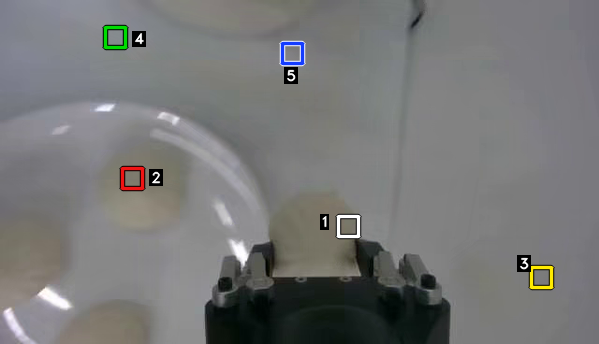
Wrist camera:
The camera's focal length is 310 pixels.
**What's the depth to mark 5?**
Around 36.7 cm

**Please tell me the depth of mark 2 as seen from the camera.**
Around 29.7 cm

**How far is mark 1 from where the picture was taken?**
Around 22.4 cm

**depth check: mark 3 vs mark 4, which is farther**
Mark 3

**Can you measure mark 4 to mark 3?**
Around 70.7 cm

